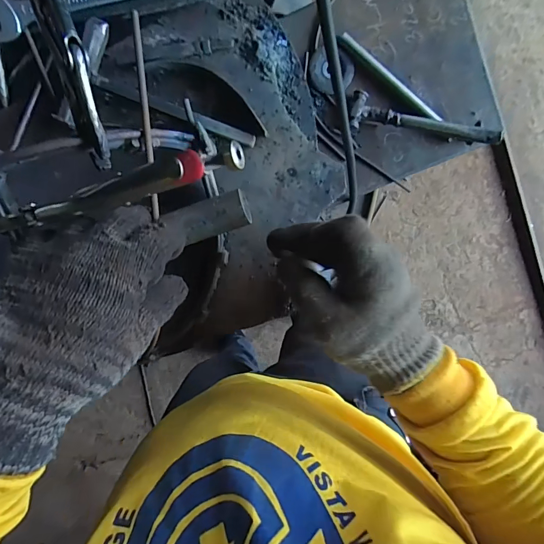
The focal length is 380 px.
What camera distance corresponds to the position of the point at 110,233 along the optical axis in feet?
0.79

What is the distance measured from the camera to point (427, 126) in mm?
604

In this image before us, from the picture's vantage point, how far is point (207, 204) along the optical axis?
1.067 feet

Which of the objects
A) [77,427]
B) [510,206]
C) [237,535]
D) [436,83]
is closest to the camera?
[237,535]

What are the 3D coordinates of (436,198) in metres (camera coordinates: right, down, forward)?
(0.505, -0.225, 1.162)

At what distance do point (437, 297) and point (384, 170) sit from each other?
698mm

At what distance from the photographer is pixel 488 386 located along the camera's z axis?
0.27 meters

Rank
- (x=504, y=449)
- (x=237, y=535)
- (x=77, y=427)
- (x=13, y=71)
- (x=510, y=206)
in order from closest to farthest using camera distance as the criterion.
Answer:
(x=237, y=535) < (x=504, y=449) < (x=13, y=71) < (x=510, y=206) < (x=77, y=427)

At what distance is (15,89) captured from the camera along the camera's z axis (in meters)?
0.38

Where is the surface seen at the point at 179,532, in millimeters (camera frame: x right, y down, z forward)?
(-56, 159, 232)

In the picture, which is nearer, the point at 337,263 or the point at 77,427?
the point at 337,263

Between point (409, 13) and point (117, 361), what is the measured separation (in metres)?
0.68

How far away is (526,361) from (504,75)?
0.88 m

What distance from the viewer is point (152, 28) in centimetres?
35.0

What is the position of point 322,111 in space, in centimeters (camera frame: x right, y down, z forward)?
(8.6, -27.4, 64.6)

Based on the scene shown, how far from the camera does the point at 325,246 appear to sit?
26.9 cm

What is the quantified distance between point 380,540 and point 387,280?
0.15 metres

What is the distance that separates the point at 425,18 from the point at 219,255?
0.55m

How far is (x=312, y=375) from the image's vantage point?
1.845 ft

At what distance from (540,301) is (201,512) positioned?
4.231 feet

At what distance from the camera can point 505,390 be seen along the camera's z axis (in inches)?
49.61

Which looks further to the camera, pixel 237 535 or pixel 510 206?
pixel 510 206

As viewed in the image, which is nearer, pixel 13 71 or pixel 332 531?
pixel 332 531
